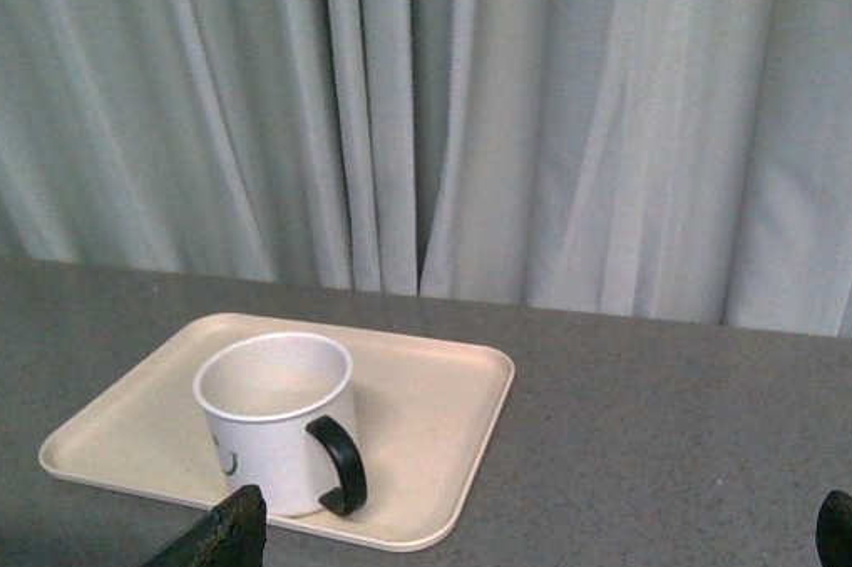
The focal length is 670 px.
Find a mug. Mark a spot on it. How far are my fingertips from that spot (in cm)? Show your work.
Where the fingertips would meet: pixel (540, 509), depth ≈ 10.0 cm
Mug: pixel (273, 393), depth ≈ 45.2 cm
Forward = object depth - fingertip depth = 45.2 - 10.0 = 35.2 cm
Right of the fingertips ≈ -15.3 cm
Down from the fingertips ≈ 0.1 cm
Total distance = sqrt(forward^2 + right^2 + down^2) = sqrt(35.2^2 + (-15.3)^2 + 0.1^2) = 38.4 cm
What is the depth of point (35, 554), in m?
0.397
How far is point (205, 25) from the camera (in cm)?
56.6
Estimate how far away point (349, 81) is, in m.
0.558
